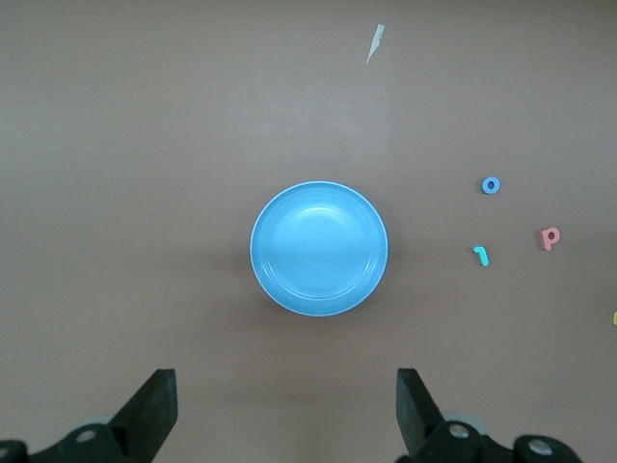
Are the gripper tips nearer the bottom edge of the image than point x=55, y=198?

Yes.

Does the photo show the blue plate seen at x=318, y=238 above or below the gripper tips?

Above.

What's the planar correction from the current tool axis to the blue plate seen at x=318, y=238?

Right 20 mm, up 24 mm.

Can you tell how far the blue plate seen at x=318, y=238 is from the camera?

553 mm.

